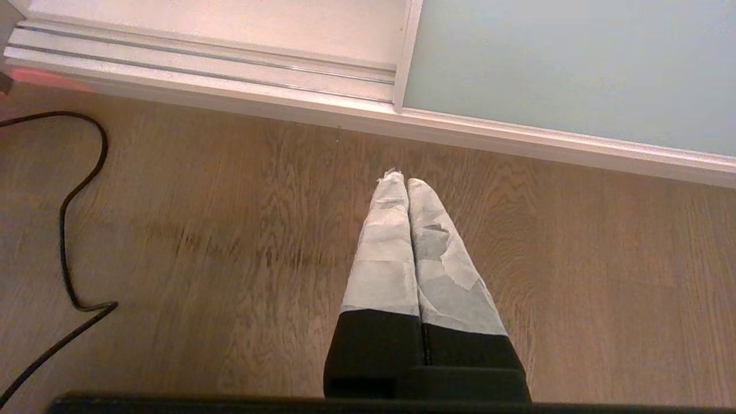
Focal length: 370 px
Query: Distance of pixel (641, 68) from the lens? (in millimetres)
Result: About 509 mm
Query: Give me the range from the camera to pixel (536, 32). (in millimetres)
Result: About 472 mm
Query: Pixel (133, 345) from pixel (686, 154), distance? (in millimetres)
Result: About 1060 mm
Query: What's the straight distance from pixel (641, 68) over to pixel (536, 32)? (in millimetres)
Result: About 172 mm
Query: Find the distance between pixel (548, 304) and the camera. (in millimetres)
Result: About 672 mm
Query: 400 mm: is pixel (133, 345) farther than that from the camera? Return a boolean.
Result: True
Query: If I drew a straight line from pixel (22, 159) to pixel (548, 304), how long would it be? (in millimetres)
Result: About 1041 mm
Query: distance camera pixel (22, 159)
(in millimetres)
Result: About 710 mm
